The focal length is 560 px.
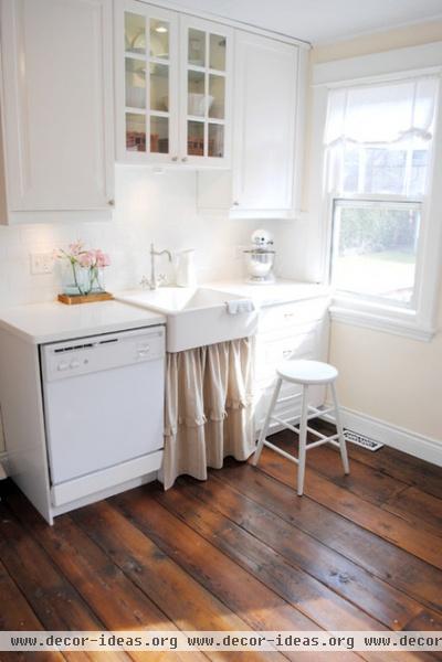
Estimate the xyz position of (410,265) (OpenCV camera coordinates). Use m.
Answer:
(1.09, -0.38, 3.23)

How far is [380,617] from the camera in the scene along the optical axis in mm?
2074

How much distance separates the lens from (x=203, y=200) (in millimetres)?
3471

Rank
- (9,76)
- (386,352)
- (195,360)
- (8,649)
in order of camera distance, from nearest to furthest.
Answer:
(8,649), (9,76), (195,360), (386,352)

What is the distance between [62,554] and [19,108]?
1907mm

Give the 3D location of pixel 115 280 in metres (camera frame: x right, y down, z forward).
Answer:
(-0.61, -0.29, 3.23)

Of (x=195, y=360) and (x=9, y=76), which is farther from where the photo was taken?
(x=195, y=360)

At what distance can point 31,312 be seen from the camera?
2732mm

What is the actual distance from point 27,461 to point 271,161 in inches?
86.4

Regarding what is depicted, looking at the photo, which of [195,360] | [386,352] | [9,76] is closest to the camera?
[9,76]

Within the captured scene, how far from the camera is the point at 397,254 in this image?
3.28 metres

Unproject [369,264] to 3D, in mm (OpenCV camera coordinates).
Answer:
(911, -410, 3449)

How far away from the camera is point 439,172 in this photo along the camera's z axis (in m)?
2.95

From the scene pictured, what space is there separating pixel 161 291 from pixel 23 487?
1294 millimetres

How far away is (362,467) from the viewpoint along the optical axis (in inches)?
125

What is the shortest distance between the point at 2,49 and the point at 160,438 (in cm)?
189

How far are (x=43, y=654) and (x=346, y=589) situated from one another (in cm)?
114

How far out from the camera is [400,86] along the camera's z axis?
306cm

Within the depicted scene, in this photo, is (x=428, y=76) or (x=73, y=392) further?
(x=428, y=76)

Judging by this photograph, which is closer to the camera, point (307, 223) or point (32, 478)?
point (32, 478)

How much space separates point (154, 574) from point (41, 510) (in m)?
0.69

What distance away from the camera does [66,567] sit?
90.4 inches

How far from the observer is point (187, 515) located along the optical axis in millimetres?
2670
